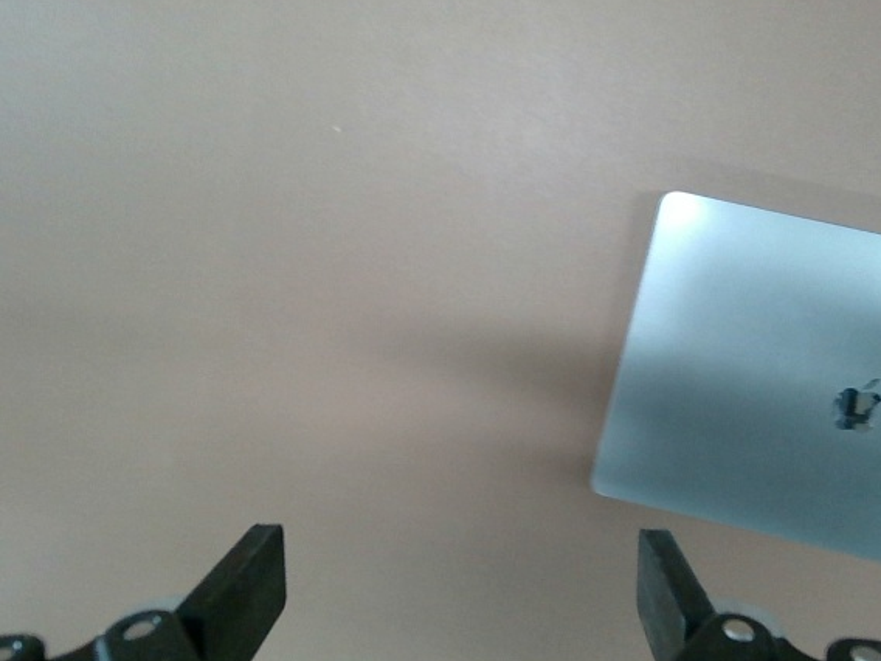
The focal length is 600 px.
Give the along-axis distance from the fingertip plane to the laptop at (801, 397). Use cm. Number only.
23

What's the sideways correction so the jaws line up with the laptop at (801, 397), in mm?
right 205

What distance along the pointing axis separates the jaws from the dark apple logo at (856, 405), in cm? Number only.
22

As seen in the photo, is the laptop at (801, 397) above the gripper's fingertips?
yes

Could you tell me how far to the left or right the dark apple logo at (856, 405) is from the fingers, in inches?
right 9

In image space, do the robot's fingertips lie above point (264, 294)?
no

